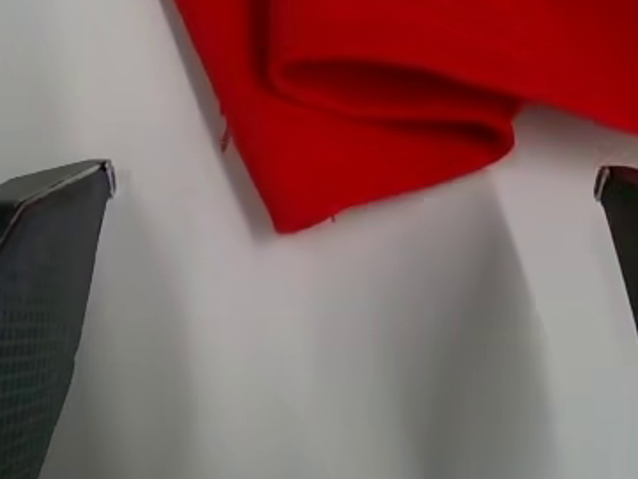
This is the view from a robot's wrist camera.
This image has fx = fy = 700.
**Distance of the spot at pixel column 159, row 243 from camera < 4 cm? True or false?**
false

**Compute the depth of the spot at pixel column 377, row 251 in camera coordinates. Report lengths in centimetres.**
around 11.2 cm

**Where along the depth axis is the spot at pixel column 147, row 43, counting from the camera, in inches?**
around 4.5 in

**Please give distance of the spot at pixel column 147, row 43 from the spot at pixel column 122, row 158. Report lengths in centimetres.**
around 2.2 cm

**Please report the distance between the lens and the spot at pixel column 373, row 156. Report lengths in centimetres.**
around 11.2 cm

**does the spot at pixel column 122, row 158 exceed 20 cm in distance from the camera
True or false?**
false

